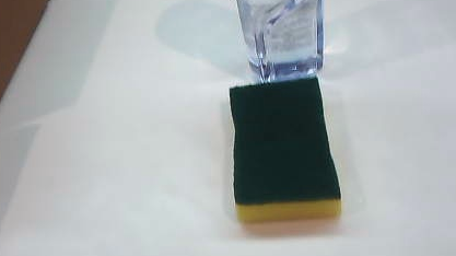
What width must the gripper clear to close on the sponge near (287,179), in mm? 65
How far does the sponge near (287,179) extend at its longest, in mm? 101
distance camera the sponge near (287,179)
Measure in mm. 332
